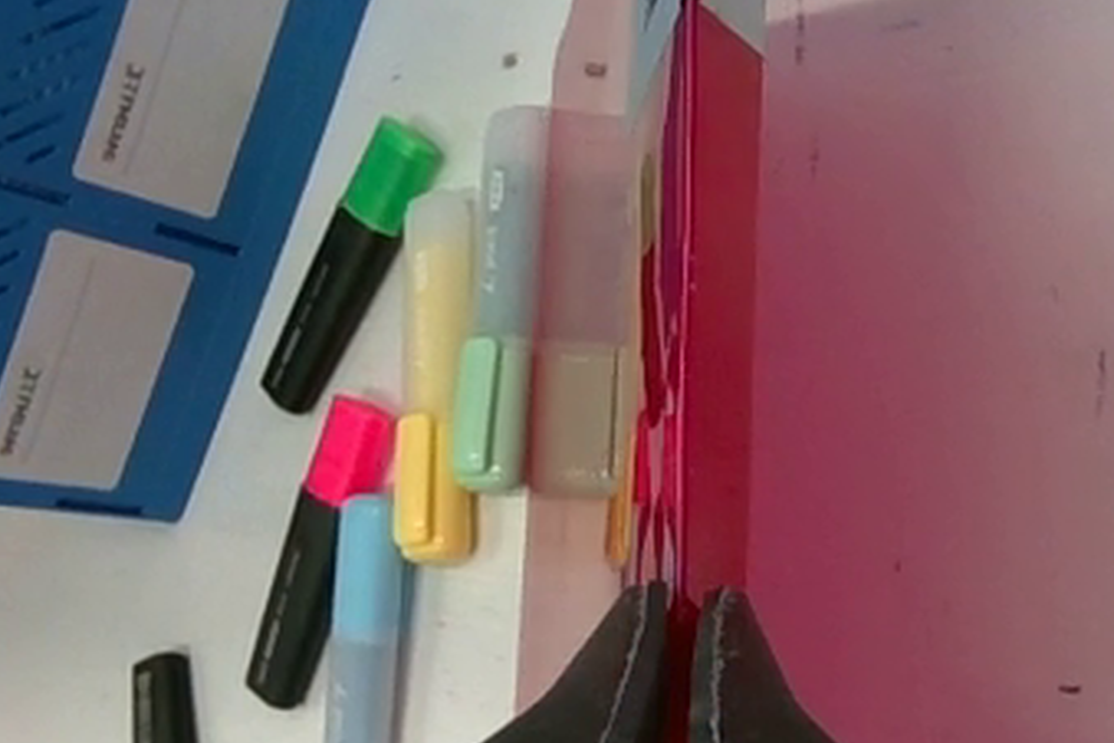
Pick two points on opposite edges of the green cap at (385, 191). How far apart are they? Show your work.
Physical span: about 3.3 cm
Opposite edges: (369, 224), (415, 133)
Apparent span = sqrt((415 - 369)^2 + (224 - 133)^2) = 102 px
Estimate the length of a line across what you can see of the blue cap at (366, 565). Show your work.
Physical span: about 4.4 cm
Opposite edges: (366, 498), (366, 639)
Apparent span = 639 - 498 = 141 px
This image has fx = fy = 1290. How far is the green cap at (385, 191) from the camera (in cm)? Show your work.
Distance from the camera = focal length * physical span / apparent span = 1290 * 3.3 / 102 = 41.7 cm
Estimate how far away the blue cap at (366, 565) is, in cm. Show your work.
Distance from the camera = focal length * physical span / apparent span = 1290 * 4.4 / 141 = 40.3 cm
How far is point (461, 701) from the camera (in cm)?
39.1
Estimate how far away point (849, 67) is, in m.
0.340
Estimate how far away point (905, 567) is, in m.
0.312
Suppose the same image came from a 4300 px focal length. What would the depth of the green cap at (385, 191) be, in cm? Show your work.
Distance from the camera = focal length * physical span / apparent span = 4300 * 3.3 / 102 = 139.1 cm
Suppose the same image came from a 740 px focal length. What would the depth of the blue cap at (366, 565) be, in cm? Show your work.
Distance from the camera = focal length * physical span / apparent span = 740 * 4.4 / 141 = 23.1 cm
